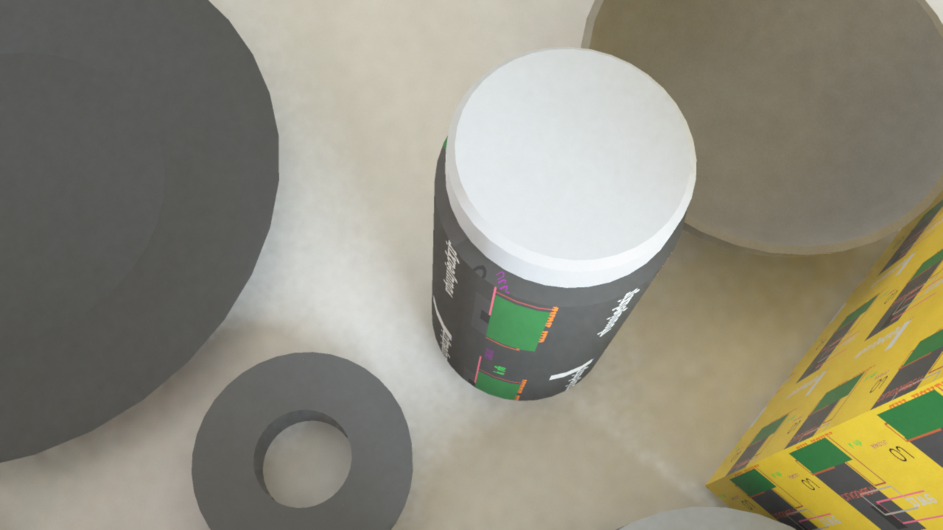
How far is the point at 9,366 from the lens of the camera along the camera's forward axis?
1.055ft

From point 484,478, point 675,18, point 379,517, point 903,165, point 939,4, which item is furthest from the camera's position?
point 939,4

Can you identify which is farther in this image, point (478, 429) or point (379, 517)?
point (478, 429)

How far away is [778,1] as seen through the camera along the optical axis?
37.6 cm

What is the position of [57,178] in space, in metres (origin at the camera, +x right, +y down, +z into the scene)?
(-0.157, -0.033, 0.351)

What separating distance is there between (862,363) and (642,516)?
10.6 centimetres

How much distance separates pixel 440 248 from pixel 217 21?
0.558ft

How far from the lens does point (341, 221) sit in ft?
1.16

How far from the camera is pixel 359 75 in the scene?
37.8cm

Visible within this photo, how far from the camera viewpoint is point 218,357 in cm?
33.4

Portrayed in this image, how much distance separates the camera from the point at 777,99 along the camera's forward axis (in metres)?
0.38

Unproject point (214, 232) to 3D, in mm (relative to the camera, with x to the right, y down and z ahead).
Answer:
(-94, -12, 337)

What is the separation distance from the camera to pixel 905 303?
0.25m

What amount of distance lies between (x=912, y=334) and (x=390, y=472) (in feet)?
0.54

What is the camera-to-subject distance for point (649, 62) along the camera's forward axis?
0.37 metres

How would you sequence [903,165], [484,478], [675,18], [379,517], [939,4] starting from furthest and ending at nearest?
[939,4], [675,18], [903,165], [484,478], [379,517]

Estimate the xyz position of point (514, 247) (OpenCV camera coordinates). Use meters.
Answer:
(0.010, -0.004, 0.211)

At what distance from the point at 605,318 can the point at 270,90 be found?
19.3cm

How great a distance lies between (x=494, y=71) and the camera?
226 millimetres

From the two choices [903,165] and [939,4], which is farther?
[939,4]

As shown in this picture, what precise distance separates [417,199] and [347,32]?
82mm

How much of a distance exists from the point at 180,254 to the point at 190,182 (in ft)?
0.10
